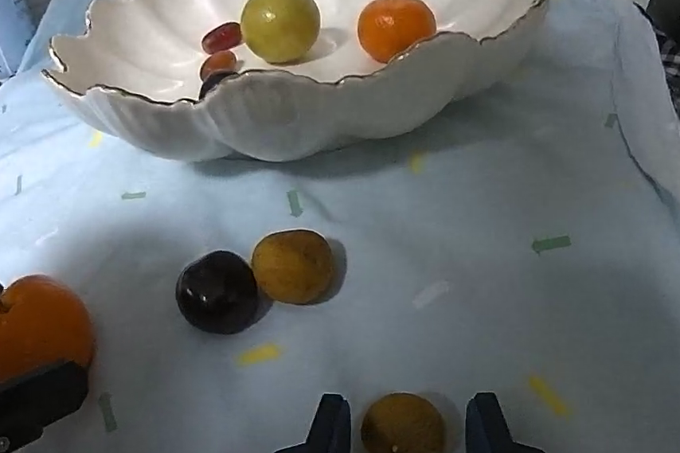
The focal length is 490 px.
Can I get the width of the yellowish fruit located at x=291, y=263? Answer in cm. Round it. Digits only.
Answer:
3
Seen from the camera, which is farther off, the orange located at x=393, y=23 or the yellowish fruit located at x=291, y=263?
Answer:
orange
